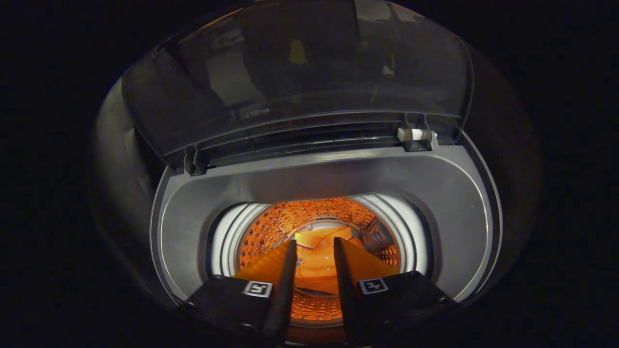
the point at (204, 148) → the point at (184, 158) length (metres):
0.03
viewer distance to the point at (213, 155) (metres):
0.17
measured distance the point at (442, 150) to the point at (399, 144) (metres):
0.05
camera-nearest of the point at (204, 148) and the point at (442, 150):
point at (442, 150)
